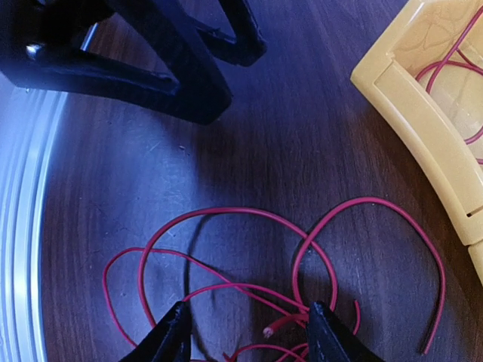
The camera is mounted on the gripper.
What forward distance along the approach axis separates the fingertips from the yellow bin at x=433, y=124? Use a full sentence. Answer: The gripper's remaining advance to be level with the yellow bin at x=433, y=124 is 45 millimeters.
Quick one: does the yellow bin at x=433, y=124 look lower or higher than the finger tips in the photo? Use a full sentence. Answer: The yellow bin at x=433, y=124 is higher in the photo.
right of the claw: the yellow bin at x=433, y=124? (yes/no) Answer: Yes.
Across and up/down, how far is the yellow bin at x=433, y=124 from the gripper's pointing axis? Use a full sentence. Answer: The in-plane displacement from the gripper axis to the yellow bin at x=433, y=124 amounts to 95 millimeters right and 71 millimeters up.
